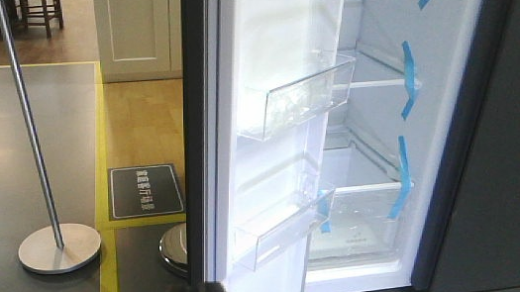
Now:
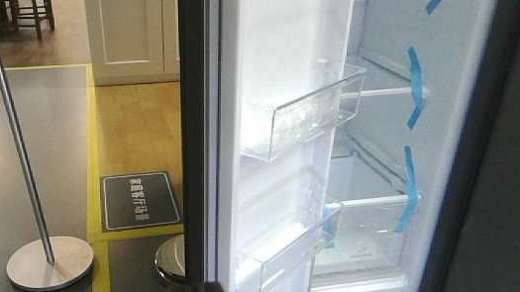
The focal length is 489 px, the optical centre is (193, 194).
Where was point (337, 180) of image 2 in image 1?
[334, 170]
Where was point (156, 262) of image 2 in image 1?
[161, 249]
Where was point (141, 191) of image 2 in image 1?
[147, 182]
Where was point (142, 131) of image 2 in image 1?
[148, 125]
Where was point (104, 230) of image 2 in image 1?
[111, 218]
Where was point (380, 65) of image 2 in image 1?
[376, 59]
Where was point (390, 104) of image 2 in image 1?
[385, 96]
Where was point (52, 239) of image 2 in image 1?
[62, 225]
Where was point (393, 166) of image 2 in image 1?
[388, 156]
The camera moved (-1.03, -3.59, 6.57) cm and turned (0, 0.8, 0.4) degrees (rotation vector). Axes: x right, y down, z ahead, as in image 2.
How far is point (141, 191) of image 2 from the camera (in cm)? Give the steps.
Same point in image 1: (147, 182)
Lens distortion: small
Without the rotation = (147, 182) rotated by (0, -0.8, -0.4) degrees = (140, 182)
Parallax in y = 182 − 191 = -9 px, too small to triangulate
Estimated depth ≈ 202.1 cm
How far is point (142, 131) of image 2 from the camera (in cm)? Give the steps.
Same point in image 1: (148, 125)
Lens distortion: small
Without the rotation = (148, 125) rotated by (0, -0.8, -0.4) degrees = (141, 125)
Parallax in y = 125 − 131 = -6 px, too small to triangulate
Estimated depth ≈ 260.1 cm
